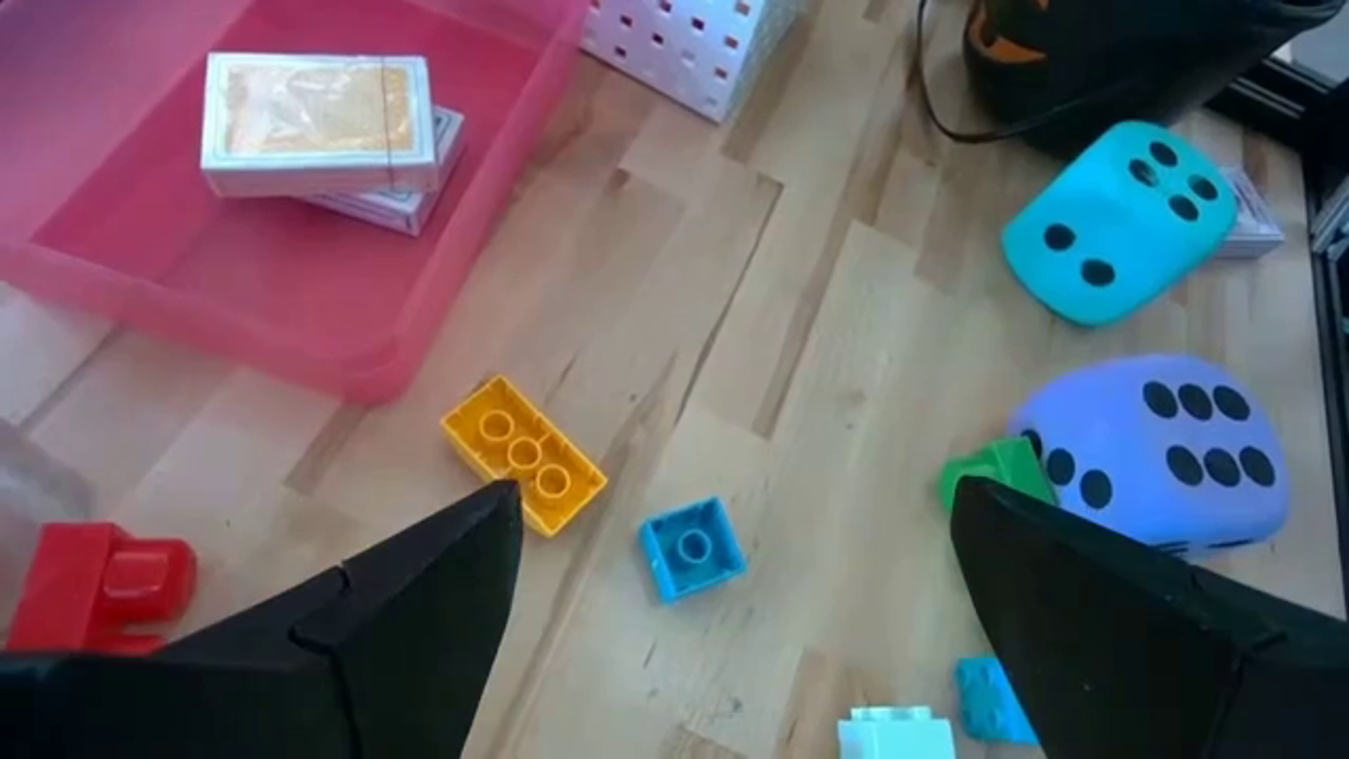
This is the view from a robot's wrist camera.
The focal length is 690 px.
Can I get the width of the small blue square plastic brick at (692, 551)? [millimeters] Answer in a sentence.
In reality, the small blue square plastic brick at (692, 551) is 36 mm wide.
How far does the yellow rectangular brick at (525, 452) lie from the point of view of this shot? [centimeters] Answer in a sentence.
From the lens, the yellow rectangular brick at (525, 452) is about 27.8 cm away.
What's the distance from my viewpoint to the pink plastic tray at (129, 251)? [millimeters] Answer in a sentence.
The distance from the camera to the pink plastic tray at (129, 251) is 291 mm.
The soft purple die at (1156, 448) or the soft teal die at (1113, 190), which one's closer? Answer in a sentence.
In the depth comparison of the soft teal die at (1113, 190) and the soft purple die at (1156, 448), the closer one is the soft purple die.
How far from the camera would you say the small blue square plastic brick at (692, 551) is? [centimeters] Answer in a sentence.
In this image, the depth of the small blue square plastic brick at (692, 551) is roughly 27.9 cm.
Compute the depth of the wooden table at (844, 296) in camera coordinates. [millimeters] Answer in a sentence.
Measured from the camera, the wooden table at (844, 296) is 370 mm away.
